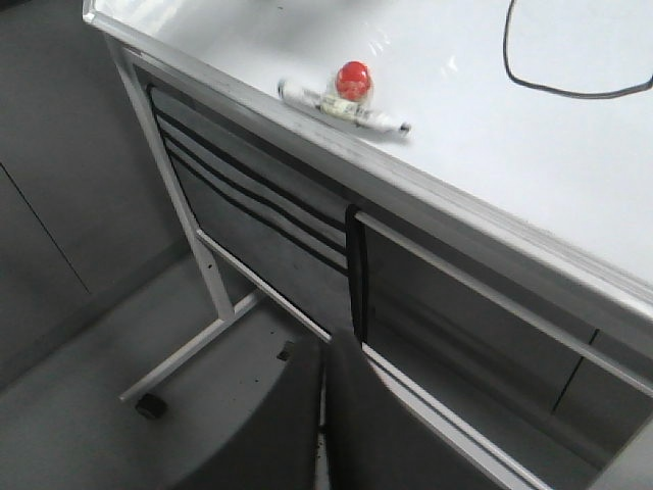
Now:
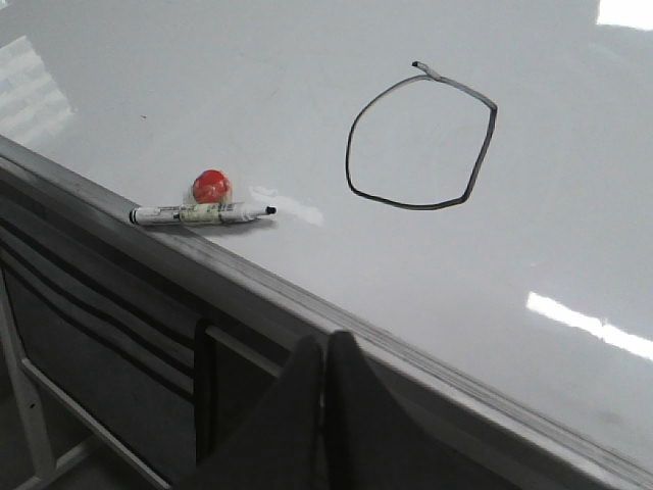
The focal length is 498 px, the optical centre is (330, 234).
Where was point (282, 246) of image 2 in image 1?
[431, 143]
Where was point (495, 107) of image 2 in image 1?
out of view
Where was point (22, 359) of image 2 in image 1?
[197, 230]
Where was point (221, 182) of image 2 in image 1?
[364, 78]
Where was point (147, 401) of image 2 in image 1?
[306, 271]
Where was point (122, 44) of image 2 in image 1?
out of view
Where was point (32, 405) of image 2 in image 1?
[209, 266]
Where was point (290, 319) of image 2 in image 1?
[442, 216]
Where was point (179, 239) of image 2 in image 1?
[327, 137]
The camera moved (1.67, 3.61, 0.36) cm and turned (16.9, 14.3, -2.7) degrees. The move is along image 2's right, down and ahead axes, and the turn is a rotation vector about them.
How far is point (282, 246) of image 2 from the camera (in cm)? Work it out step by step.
Same point in image 1: (431, 143)
Lens distortion: small
Without the rotation = (431, 143) rotated by (-16.9, -14.3, 2.7) degrees = (305, 294)
Parallax in y = 294 - 246 = 48 px
Pixels from centre = 294 - 234 = 60 px
Depth = (focal length × move down - pixels from centre × move ahead) / parallax = (498 × 3.61 - 60 × 0.36) / 48 = (1797.78 - 21.6) / 48 = 1776.18 / 48 = 37.0 cm
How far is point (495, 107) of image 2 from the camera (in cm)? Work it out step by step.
Same point in image 1: out of view, so can't triangulate
Depth ≈ 31.6 cm
